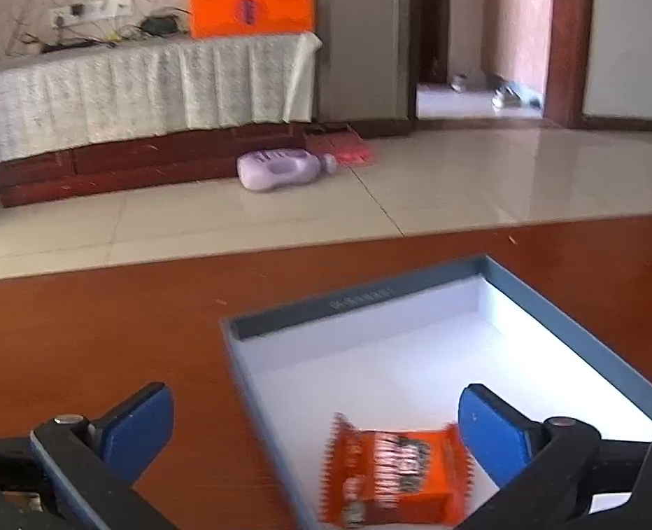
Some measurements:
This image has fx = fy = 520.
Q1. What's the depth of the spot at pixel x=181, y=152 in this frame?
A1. 175 centimeters

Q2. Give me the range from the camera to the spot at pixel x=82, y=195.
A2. 174 centimeters

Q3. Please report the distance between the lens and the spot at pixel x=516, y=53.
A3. 300 centimeters

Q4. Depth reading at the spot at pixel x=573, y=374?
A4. 25 centimeters

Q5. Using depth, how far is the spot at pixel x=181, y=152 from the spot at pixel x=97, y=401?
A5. 159 centimeters

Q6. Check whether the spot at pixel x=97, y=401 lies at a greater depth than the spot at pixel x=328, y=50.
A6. No

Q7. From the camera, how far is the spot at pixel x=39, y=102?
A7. 153 centimeters

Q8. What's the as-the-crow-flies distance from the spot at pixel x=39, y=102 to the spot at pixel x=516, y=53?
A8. 277 centimeters

